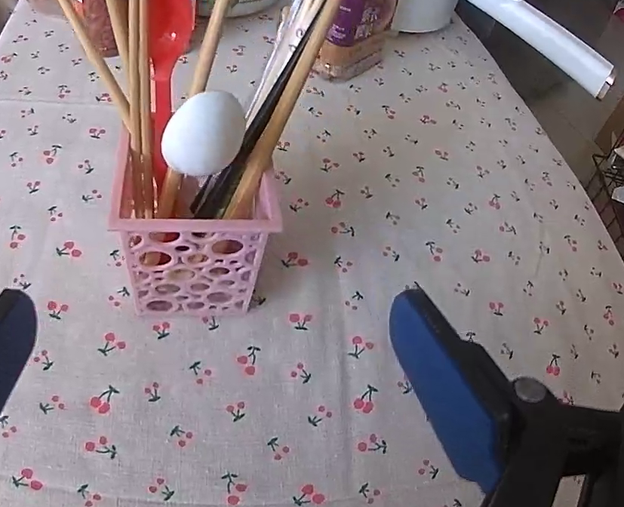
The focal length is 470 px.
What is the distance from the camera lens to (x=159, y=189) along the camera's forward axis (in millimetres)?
225

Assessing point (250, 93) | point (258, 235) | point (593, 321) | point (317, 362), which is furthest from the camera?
point (250, 93)

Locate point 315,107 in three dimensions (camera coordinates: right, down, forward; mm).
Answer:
(5, -129, 400)

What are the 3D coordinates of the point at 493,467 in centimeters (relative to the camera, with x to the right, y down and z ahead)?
(3.5, 4.0, 7.4)

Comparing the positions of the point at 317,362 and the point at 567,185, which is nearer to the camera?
the point at 317,362

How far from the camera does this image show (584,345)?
1.052 feet

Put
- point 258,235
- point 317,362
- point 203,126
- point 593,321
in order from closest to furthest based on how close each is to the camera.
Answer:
point 203,126 → point 258,235 → point 317,362 → point 593,321

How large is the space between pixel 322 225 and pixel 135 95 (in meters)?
0.17

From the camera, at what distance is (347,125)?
397 millimetres

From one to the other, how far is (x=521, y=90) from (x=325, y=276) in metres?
0.85

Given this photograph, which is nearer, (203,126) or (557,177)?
(203,126)

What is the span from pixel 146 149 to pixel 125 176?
2.1 cm

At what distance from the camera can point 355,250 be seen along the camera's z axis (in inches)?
12.87

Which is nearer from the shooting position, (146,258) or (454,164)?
(146,258)

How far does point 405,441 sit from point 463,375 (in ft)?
0.63

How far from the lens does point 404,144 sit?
400mm

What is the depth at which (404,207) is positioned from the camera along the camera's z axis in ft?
1.18

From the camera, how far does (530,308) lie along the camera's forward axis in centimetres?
33.1

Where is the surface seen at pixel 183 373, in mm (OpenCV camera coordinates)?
(-70, 70, 253)

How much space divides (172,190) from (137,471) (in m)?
0.15

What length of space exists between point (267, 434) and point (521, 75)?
89.5cm

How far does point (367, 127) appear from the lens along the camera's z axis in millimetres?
402

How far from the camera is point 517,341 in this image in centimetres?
31.3
